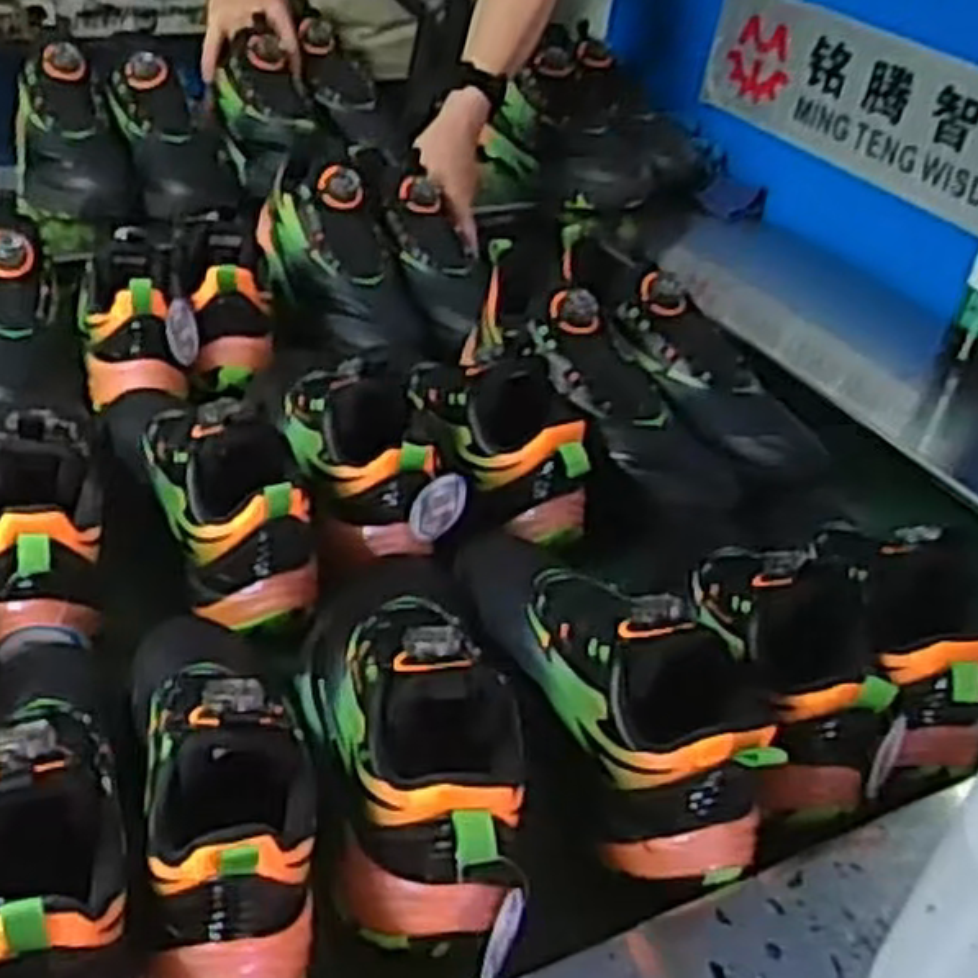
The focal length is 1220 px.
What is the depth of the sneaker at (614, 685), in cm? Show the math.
Edges: (504, 533), (687, 881)
Physical size across the view ≈ 22.7 cm
Size in the image = √((687 − 504)² + (881 − 533)²) = 393 px
Depth = focal length × physical size ÷ size in the image = 1220 × 22.7 ÷ 393 = 70.5 cm
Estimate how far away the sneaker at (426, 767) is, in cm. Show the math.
Edges: (393, 560), (477, 977)
Physical size across the view ≈ 23.0 cm
Size in the image = √((477 − 393)² + (977 − 560)²) = 425 px
Depth = focal length × physical size ÷ size in the image = 1220 × 23.0 ÷ 425 = 66.0 cm
